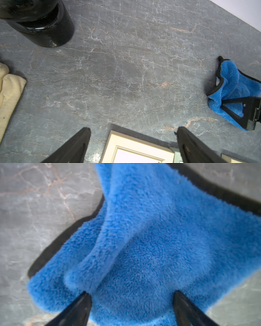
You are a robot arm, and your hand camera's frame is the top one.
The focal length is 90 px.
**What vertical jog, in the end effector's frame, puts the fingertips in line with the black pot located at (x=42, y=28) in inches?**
Up: 3.6 inches

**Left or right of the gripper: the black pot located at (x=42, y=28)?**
Left

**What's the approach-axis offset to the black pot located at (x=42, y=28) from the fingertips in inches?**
4.1 inches

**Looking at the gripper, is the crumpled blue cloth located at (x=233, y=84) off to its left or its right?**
Right

